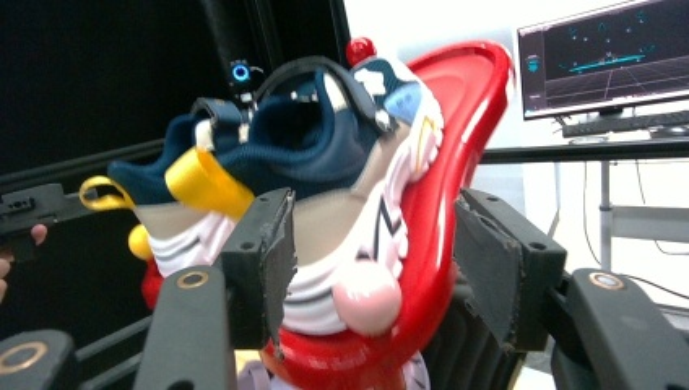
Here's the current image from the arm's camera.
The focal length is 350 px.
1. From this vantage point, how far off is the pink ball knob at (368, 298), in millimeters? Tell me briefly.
Along the camera's viewing axis, the pink ball knob at (368, 298) is 147 millimeters out.
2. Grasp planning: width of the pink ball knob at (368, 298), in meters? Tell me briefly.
The true width of the pink ball knob at (368, 298) is 0.029 meters.
